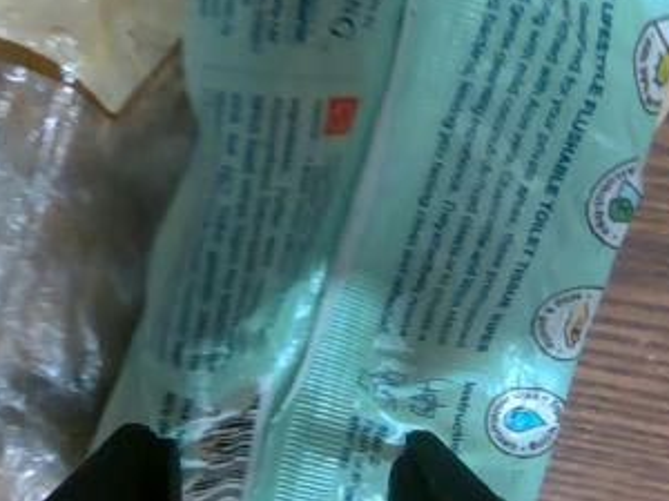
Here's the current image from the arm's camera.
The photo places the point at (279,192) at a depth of 0.094 metres.
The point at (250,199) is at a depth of 0.094 metres.
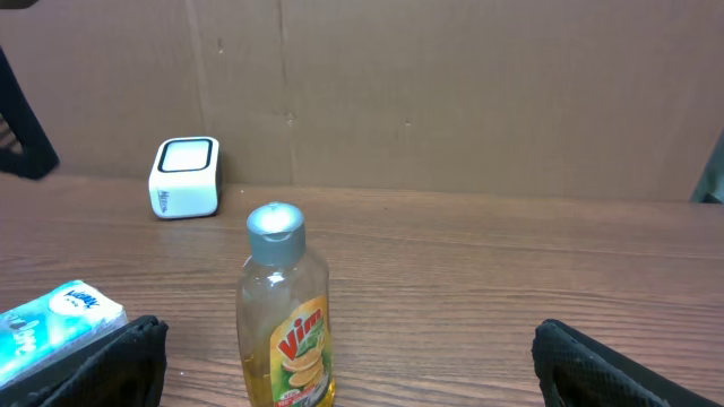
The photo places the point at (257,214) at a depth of 0.199 metres.
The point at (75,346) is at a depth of 0.192 metres.
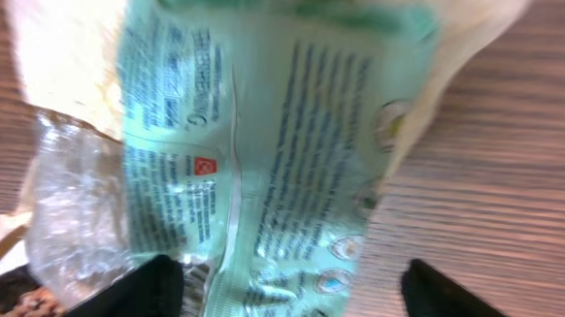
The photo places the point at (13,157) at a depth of 0.152 metres.
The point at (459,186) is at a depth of 0.117 metres.
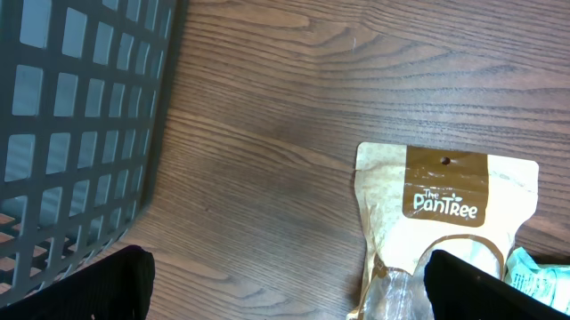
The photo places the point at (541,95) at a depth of 0.246 metres.
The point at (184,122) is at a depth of 0.314 metres.
